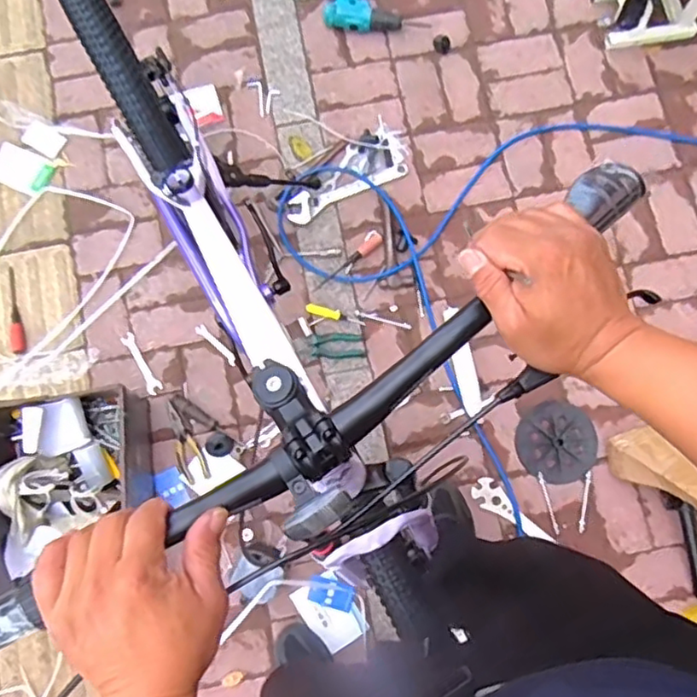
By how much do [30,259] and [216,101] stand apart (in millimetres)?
560

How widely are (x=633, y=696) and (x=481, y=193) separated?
127.3 cm

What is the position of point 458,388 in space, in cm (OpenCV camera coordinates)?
(23.2, 8.5, 134.5)

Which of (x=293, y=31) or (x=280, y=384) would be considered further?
(x=293, y=31)

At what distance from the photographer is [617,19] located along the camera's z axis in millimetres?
1496

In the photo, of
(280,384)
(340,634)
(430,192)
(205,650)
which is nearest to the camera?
(205,650)

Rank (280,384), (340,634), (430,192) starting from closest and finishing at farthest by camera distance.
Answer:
(280,384)
(340,634)
(430,192)

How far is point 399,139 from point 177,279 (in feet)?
1.948

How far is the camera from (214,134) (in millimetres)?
1493

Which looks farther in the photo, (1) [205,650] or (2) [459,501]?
(2) [459,501]

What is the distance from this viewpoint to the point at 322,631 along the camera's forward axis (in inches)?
48.98

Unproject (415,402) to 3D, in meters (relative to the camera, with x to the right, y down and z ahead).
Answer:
(0.143, 0.115, 1.359)

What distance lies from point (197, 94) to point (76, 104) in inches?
11.31

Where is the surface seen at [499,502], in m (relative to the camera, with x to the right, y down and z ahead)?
(0.310, 0.318, 1.304)

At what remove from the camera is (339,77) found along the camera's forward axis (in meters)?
1.535

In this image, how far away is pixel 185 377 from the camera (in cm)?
137.0

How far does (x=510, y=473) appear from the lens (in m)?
1.318

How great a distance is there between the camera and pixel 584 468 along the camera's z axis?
130.7cm

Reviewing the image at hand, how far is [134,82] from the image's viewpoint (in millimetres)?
944

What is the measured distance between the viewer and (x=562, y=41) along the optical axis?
1.536 m

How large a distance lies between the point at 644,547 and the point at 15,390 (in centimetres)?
134.9

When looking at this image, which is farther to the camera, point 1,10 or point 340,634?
point 1,10

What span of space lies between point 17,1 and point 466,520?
161.6 centimetres
